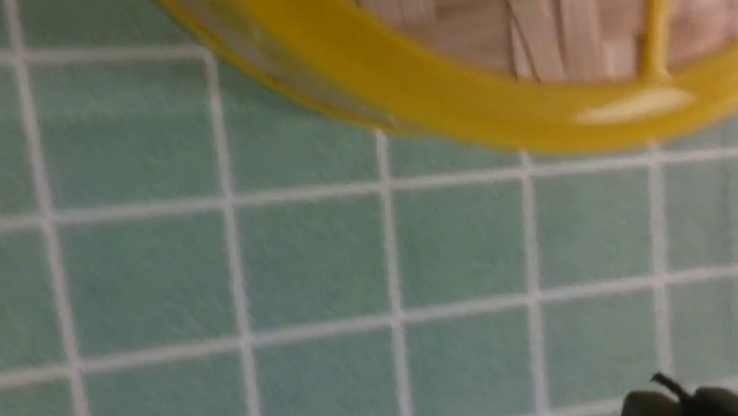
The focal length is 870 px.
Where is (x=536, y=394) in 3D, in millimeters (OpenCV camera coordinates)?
(54, 60, 282)

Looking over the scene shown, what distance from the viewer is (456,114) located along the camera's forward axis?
0.184m

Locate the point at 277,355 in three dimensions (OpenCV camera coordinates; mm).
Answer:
(-26, 42, 249)

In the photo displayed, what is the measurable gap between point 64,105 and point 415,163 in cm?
9.8

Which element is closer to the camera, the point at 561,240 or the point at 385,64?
the point at 385,64

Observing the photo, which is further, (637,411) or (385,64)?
(385,64)

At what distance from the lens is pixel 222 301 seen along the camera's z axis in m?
0.241

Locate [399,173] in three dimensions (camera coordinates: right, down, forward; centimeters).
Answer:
(0.9, -1.0, 25.5)

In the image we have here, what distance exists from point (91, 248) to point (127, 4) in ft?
0.208

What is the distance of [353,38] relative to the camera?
17.0 cm

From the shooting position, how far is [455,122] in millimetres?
185

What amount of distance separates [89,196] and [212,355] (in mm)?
55

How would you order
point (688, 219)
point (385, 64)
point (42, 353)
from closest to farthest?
point (385, 64) → point (42, 353) → point (688, 219)

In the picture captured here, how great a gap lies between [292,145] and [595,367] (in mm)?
127

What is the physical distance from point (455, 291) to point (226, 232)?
0.240ft

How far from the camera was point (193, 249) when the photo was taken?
236mm

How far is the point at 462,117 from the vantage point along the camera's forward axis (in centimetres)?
18.5

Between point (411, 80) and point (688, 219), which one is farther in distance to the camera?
point (688, 219)

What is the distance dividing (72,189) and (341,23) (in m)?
0.095

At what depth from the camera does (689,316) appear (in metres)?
0.301

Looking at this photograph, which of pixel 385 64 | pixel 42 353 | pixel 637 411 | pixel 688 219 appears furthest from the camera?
pixel 688 219

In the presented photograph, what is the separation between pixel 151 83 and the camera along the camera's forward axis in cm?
22.7

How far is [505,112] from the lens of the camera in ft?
0.614
